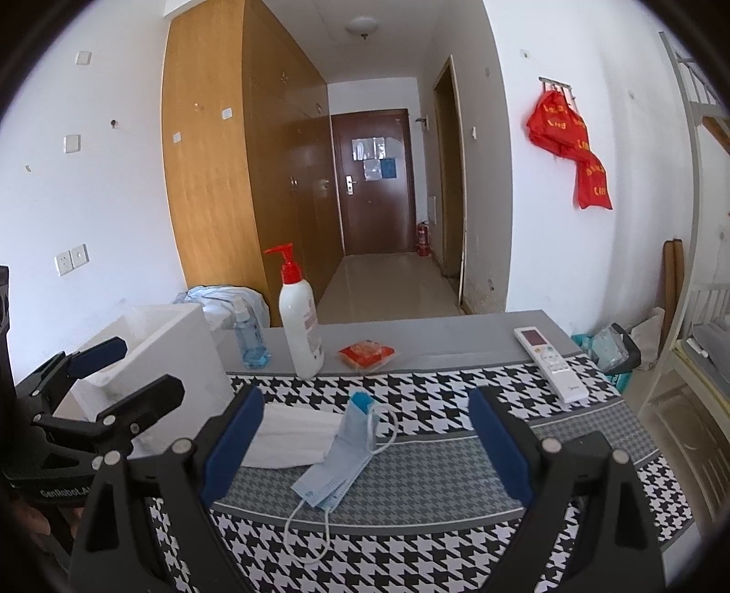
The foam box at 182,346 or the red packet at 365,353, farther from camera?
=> The red packet
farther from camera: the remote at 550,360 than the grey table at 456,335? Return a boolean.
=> False
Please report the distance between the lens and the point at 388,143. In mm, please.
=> 3229 mm
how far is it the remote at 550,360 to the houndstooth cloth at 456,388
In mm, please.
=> 158 mm
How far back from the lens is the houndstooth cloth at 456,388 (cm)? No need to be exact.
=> 36 cm
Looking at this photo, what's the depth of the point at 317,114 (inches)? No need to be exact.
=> 98 in
